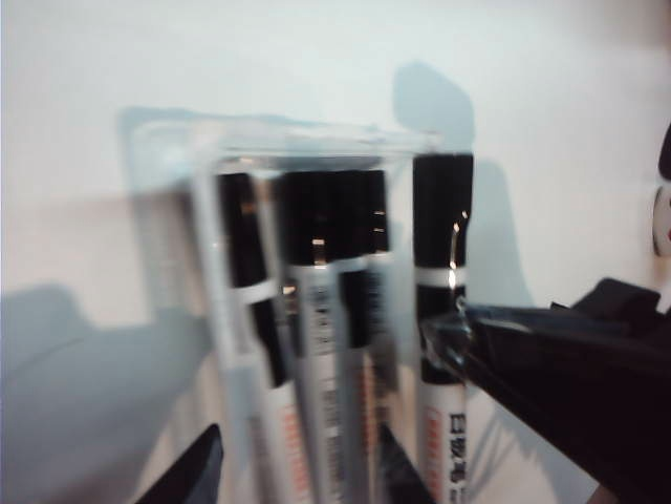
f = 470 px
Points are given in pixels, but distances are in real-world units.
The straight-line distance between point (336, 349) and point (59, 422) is 84 millimeters.
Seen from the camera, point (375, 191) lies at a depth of 175 millimeters.
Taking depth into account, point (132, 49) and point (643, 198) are 505 millimeters apart.
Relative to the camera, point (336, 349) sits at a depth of 167 millimeters.
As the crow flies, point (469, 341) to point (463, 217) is 37 millimeters.
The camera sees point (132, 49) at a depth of 129 millimeters.
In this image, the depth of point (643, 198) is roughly 484 millimeters.
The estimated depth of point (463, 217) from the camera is 145 millimeters.
